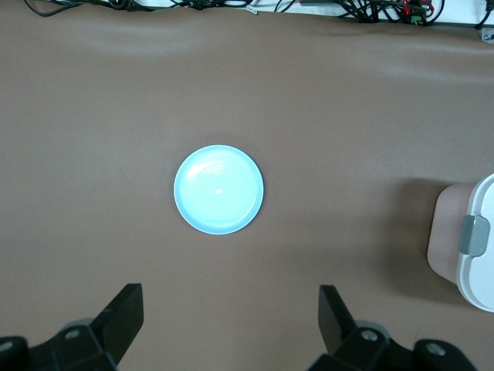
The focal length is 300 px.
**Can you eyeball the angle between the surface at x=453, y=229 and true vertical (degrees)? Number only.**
7

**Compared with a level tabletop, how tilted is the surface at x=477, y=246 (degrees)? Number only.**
3

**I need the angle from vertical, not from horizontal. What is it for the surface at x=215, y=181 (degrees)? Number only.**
89

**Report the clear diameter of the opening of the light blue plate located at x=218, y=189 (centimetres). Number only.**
16.7

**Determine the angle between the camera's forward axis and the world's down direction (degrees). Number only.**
0

